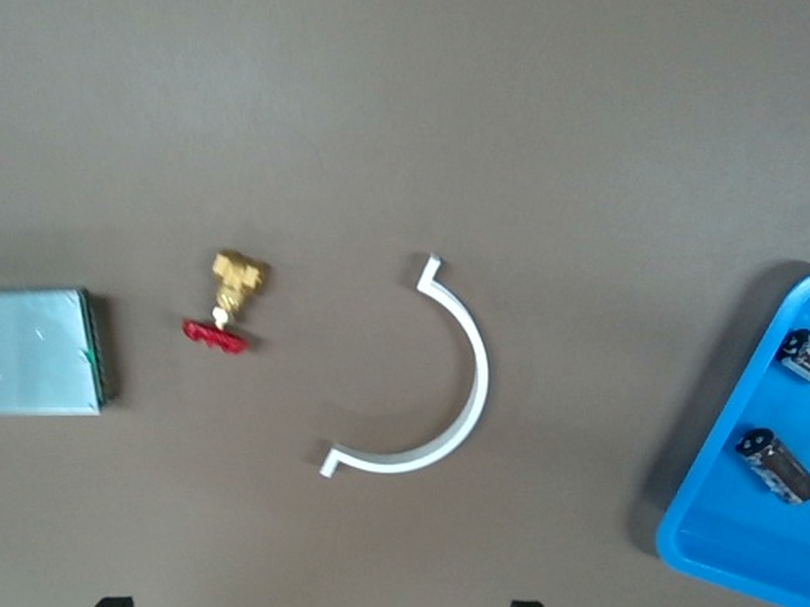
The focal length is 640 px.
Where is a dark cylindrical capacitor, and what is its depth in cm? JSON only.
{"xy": [761, 449], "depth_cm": 48.9}
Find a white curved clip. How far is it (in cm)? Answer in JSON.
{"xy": [427, 454], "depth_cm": 51.7}
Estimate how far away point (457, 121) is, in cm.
45.8
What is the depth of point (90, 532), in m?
0.594
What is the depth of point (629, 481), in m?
0.537
